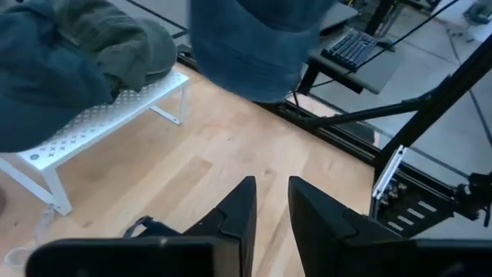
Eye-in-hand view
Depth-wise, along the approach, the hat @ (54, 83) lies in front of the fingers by 23.7cm.
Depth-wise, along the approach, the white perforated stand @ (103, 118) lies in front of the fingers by 29.5cm.
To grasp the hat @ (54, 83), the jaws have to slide left.
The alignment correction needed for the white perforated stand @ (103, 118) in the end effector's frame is 24.8cm to the left and 4.9cm down.
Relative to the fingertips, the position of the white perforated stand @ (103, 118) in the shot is higher.
